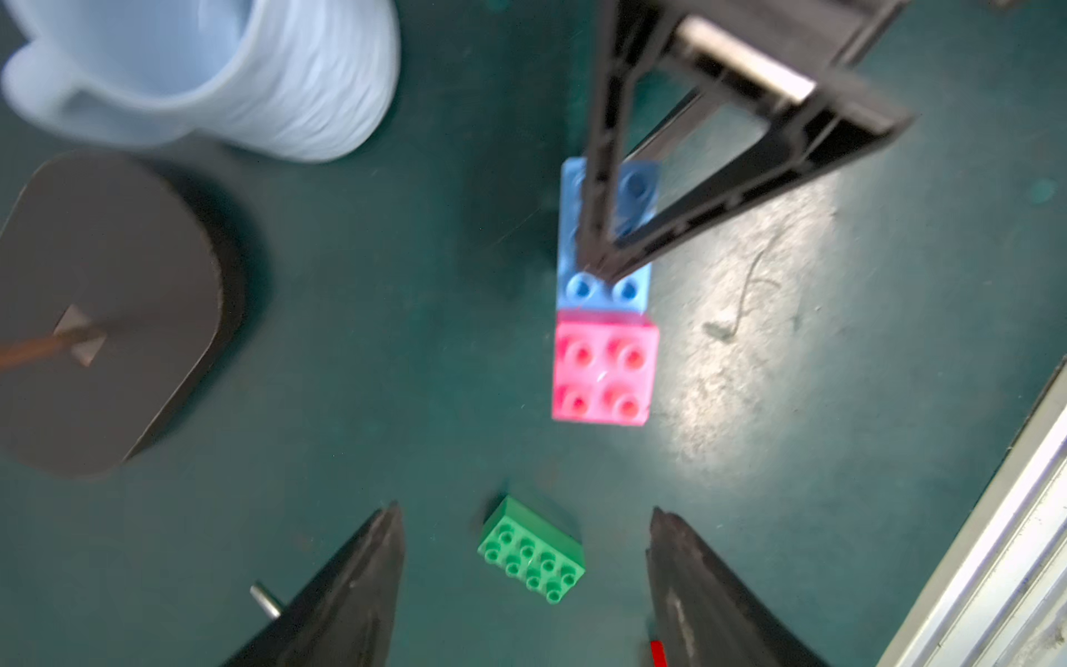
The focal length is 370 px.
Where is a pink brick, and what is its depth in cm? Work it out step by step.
Pixel: (606, 343)
Edges: (600, 422), (609, 312)
Apparent size = √((609 - 600)² + (422 - 312)²) = 110 px
Actual size ≈ 3.5 cm
Depth = focal length × actual size / apparent size = 370 × 3.5 / 110 = 11.8 cm
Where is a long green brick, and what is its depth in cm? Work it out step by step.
Pixel: (528, 547)
Edges: (487, 521), (577, 581)
Apparent size = √((577 - 487)² + (581 - 521)²) = 108 px
Actual size ≈ 6.8 cm
Depth = focal length × actual size / apparent size = 370 × 6.8 / 108 = 23.3 cm
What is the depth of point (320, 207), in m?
0.20
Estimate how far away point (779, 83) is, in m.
0.07
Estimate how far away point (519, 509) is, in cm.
24.6
